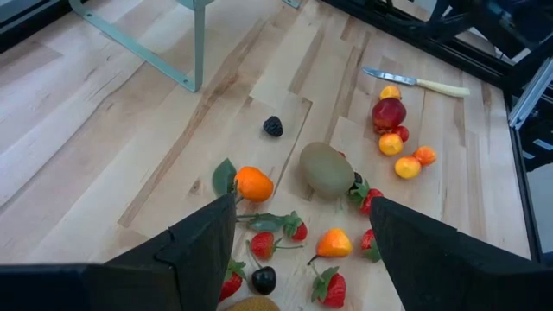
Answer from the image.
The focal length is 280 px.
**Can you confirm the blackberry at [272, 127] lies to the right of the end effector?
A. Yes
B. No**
B

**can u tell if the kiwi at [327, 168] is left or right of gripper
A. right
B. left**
A

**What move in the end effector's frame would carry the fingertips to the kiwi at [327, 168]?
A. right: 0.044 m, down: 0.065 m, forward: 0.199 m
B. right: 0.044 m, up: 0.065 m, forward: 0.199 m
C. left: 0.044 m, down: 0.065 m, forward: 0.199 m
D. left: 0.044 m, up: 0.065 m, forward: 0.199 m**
A

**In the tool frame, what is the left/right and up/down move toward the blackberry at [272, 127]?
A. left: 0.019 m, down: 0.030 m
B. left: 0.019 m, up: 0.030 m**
A

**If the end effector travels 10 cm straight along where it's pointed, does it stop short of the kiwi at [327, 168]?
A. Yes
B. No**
A

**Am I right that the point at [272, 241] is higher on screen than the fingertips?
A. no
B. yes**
A

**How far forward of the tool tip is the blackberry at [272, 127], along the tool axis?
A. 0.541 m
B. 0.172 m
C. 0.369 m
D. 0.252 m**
D

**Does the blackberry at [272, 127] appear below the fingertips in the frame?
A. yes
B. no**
B

